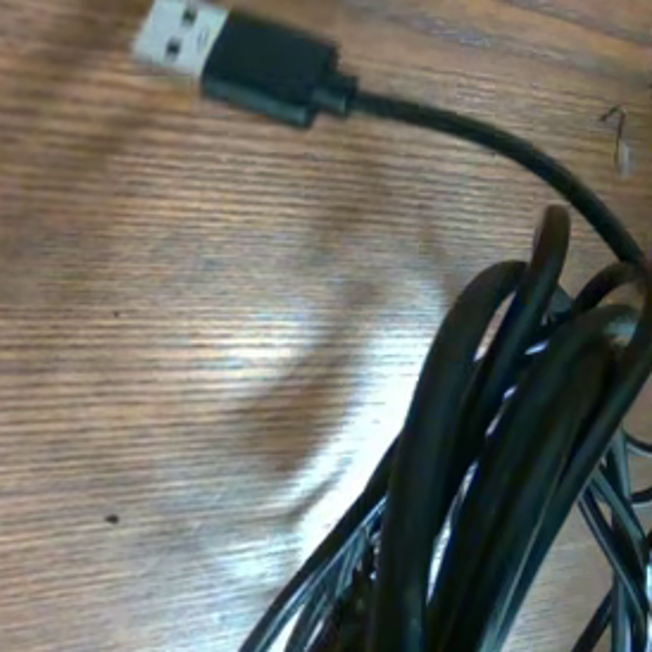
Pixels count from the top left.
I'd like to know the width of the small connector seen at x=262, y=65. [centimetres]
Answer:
1.5 centimetres
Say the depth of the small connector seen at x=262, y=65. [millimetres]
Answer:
131 millimetres
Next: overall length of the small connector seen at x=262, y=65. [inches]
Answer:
1.4 inches
